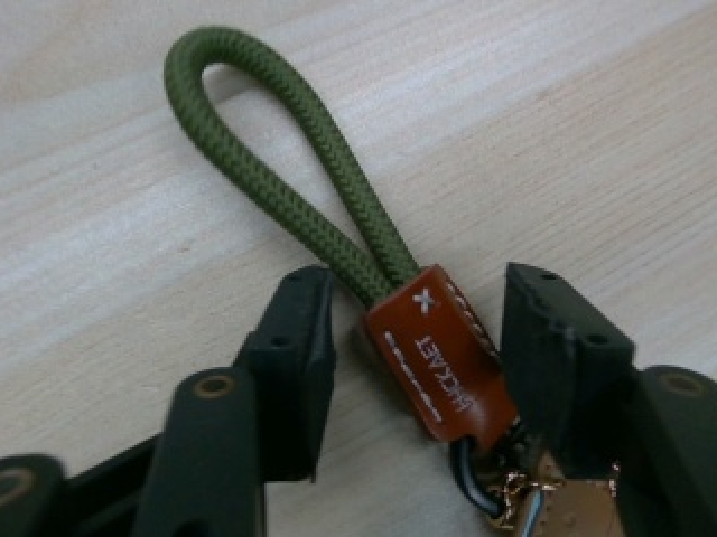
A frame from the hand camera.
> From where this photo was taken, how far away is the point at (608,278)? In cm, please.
11.8 centimetres
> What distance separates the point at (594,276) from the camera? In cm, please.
11.8 centimetres
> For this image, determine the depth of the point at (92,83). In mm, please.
109 millimetres
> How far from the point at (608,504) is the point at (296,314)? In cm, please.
7.3 centimetres
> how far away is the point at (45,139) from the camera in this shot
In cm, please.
10.9 centimetres
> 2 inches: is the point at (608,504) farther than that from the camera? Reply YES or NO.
YES
